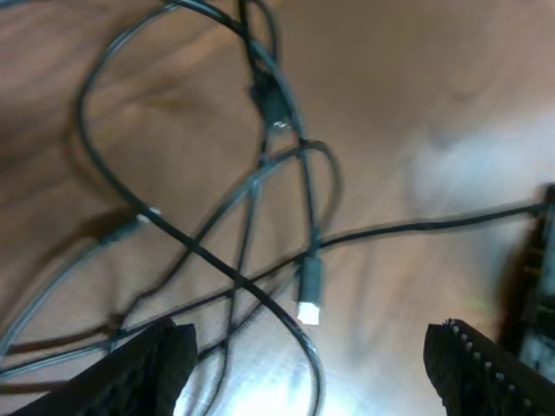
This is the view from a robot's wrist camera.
Question: If I'm looking through this camera, how far away is the spot at (361, 287) in cm?
Answer: 30.2 centimeters

Question: What margin of depth does the spot at (405, 118) have over the spot at (341, 292) in cm?
Answer: 7.8 centimeters

Question: Range to the spot at (97, 80) in cm?
Answer: 23.8 centimeters

Question: Distance of the spot at (216, 205) from the lens in cm?
Answer: 25.7 centimeters

Question: The spot at (390, 109) is how far from the camera in cm?
Answer: 36.0 centimeters

Question: The spot at (43, 81) is how far from the camera in cm?
Answer: 22.4 centimeters

Question: Distance from the spot at (216, 205) to the spot at (390, 109) in cm?
Answer: 20.6 centimeters

